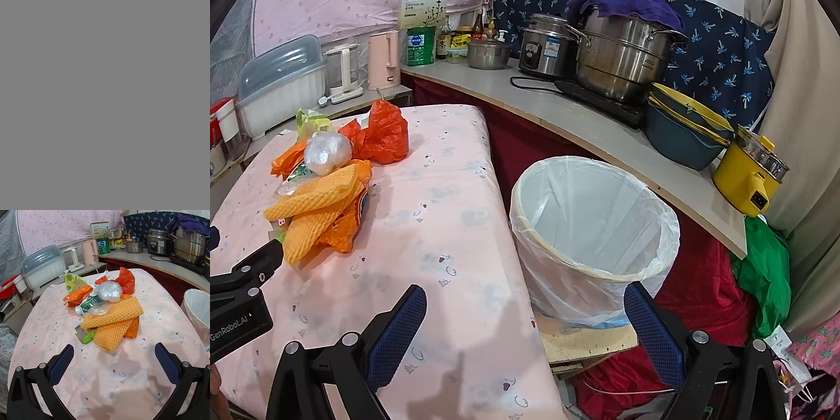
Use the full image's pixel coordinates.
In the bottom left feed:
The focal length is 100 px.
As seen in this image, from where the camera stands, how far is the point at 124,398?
0.139 meters

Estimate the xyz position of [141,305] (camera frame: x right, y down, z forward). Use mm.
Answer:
(120, -33, 312)

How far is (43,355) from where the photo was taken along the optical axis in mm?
241

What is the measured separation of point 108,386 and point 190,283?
0.548 m

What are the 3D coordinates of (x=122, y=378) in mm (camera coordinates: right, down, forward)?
(33, 129, 172)

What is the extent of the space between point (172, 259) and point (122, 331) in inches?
26.91

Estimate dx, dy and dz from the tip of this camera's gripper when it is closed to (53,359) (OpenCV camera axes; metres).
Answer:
(-0.061, 0.007, -0.052)

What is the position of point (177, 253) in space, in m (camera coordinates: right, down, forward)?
(0.510, -0.452, 0.473)

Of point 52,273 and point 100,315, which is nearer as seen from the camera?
point 100,315

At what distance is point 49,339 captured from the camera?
0.283 meters

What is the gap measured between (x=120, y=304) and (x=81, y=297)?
0.131 metres

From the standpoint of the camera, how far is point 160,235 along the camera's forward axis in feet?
1.791

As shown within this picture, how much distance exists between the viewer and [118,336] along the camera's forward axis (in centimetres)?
20.7

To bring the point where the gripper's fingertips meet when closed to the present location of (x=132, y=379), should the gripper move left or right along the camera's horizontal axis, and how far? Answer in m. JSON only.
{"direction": "right", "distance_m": 0.042}

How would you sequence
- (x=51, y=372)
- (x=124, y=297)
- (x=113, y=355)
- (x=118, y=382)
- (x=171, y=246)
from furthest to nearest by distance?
(x=171, y=246) > (x=124, y=297) > (x=113, y=355) > (x=118, y=382) > (x=51, y=372)

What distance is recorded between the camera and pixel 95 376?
0.607 feet

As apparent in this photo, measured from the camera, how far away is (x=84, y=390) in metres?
0.163

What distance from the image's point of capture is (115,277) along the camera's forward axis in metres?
0.496

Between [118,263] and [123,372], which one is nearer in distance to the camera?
[123,372]

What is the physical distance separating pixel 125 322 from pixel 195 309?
0.439 metres

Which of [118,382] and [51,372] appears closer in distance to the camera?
[51,372]

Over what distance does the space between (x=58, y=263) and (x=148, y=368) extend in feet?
2.873

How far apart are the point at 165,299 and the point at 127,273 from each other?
16.8cm

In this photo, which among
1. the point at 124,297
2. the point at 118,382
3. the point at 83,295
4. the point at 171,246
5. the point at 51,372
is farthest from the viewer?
the point at 171,246

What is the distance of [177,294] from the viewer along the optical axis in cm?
53.4

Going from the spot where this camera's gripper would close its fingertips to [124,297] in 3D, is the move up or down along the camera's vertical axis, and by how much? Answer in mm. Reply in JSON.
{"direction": "up", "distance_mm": 81}

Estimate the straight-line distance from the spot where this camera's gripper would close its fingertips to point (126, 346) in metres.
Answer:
0.109
